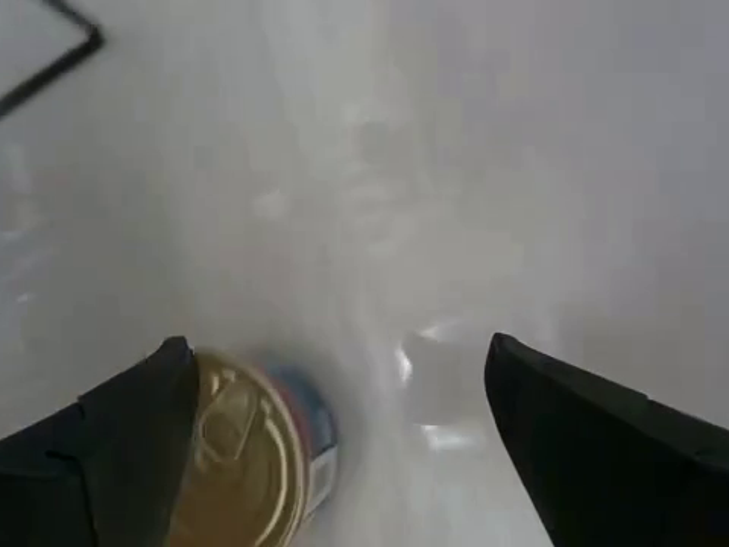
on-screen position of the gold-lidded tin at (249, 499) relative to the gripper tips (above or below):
Below.
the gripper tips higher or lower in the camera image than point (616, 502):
Higher.
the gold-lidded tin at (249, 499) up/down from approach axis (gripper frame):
8.0 cm down.
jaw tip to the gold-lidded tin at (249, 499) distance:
9.5 cm.
